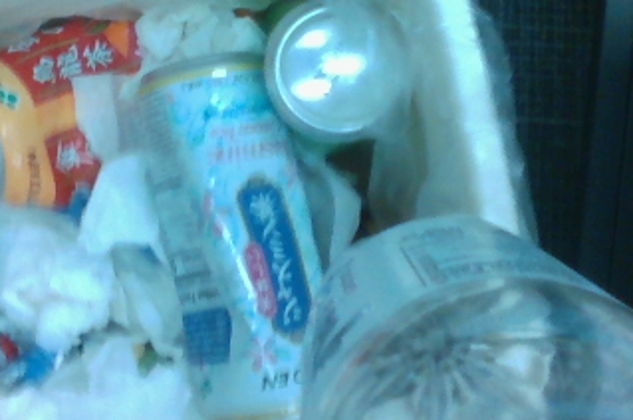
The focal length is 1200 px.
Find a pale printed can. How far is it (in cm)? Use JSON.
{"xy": [231, 201], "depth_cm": 48.1}
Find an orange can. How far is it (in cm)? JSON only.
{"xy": [24, 141], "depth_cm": 50.7}
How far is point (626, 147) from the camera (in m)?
0.699
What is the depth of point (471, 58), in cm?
42.6
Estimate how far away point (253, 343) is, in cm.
47.9
